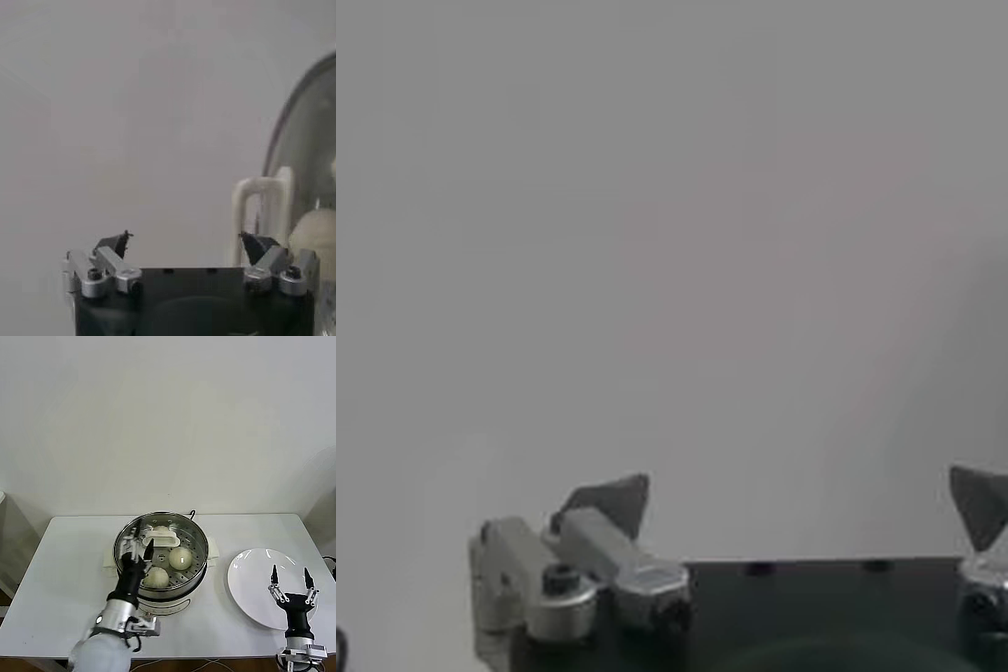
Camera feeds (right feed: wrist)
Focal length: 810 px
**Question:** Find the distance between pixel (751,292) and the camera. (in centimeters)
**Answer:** about 65.1cm

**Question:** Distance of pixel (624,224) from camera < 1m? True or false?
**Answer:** true

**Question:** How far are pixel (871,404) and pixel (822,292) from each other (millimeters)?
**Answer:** about 101mm

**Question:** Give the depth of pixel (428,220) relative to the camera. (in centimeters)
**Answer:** about 64.2cm

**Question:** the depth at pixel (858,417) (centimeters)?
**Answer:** about 65.1cm

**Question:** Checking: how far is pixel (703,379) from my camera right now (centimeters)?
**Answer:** about 64.6cm

